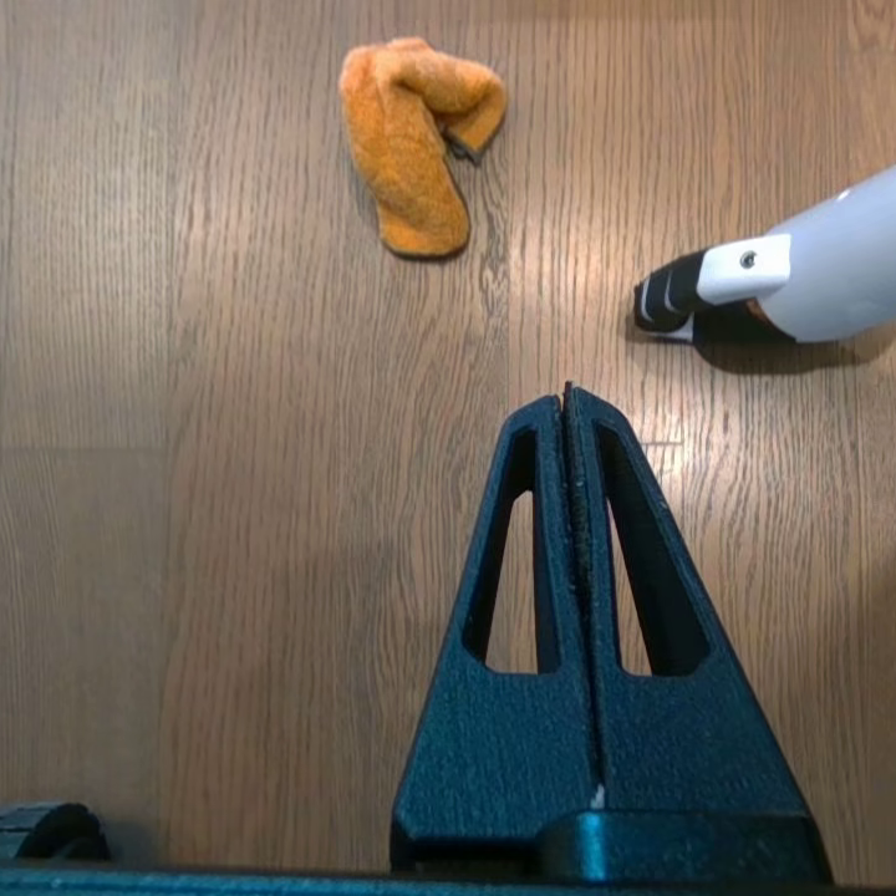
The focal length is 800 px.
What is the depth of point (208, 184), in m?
0.607
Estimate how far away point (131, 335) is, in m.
0.598
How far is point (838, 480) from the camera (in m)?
0.582
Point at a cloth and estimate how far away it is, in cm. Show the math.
Position in the image: (415, 143)
Endpoints: (380, 237), (435, 49)
Size in the image = sqrt((435 - 380)^2 + (237 - 49)^2) = 196 px
True size: about 13.2 cm
Distance from the camera = focal length * true size / size in the image = 800 * 13.2 / 196 = 53.9 cm
